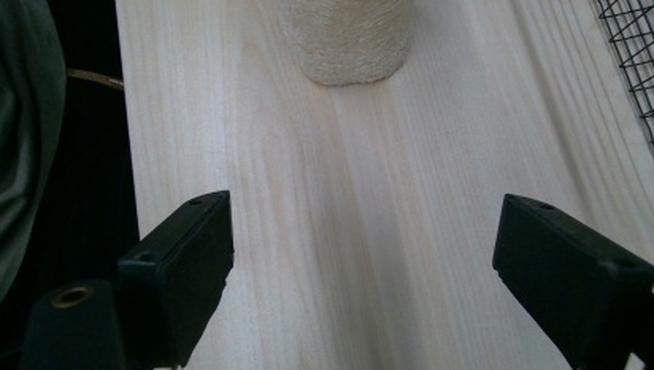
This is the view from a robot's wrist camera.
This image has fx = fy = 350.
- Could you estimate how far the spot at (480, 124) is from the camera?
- 6.5 inches.
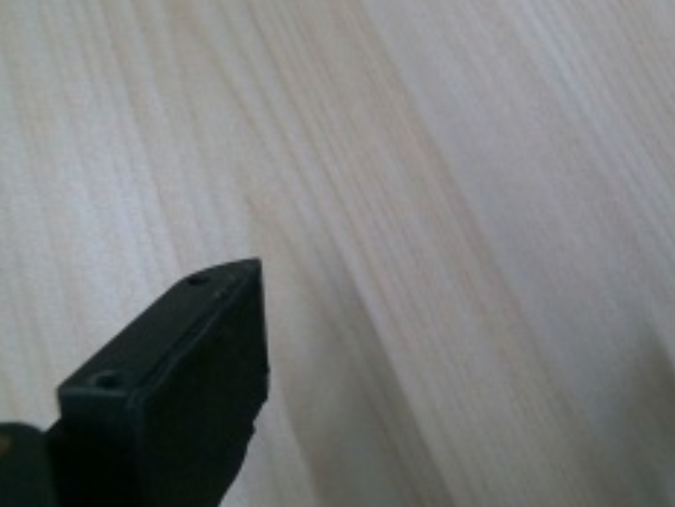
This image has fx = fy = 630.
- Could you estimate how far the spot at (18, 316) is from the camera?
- 5.3 inches.
